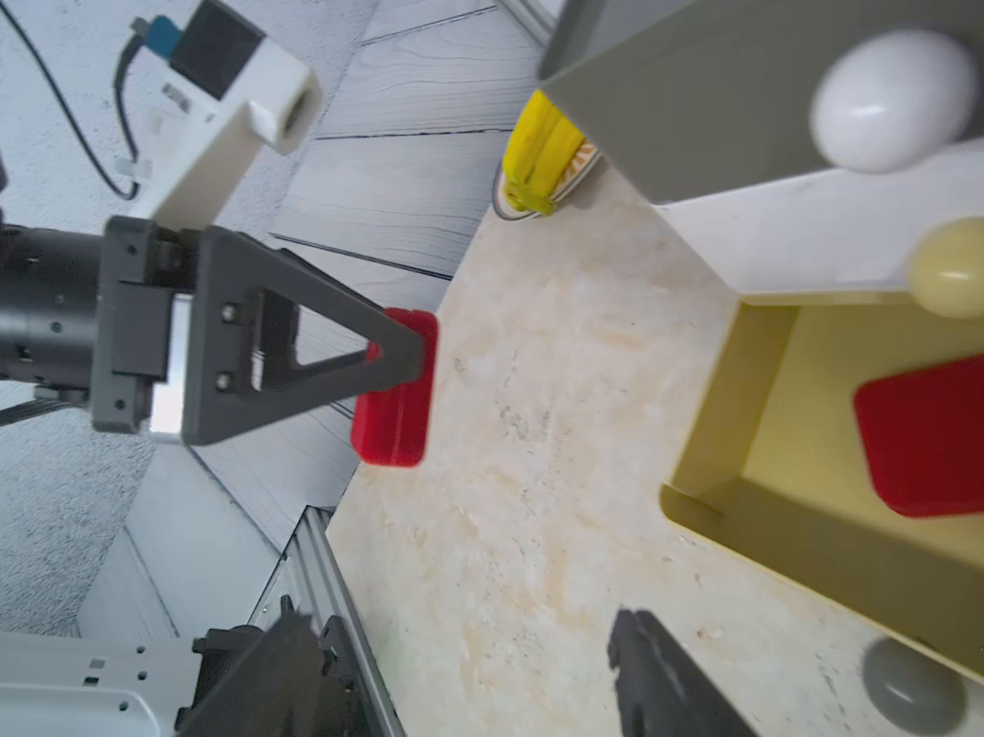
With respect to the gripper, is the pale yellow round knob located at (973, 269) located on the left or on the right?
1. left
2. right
2
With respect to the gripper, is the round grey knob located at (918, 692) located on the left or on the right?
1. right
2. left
1
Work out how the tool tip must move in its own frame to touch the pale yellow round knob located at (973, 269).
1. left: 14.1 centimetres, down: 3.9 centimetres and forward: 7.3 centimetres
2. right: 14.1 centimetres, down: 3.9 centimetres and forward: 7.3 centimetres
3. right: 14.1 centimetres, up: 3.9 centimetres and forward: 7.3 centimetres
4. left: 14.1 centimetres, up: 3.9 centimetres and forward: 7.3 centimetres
3
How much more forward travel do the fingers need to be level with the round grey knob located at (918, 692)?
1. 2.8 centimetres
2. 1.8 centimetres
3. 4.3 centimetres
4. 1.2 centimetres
3
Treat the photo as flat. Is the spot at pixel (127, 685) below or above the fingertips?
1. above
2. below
2
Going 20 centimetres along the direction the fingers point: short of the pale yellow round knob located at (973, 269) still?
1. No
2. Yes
1
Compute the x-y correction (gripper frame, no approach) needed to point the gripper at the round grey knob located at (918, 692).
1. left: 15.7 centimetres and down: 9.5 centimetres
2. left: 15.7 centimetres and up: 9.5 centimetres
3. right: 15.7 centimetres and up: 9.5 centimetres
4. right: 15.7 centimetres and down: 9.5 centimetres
4
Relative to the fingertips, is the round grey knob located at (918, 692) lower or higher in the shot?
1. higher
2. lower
2
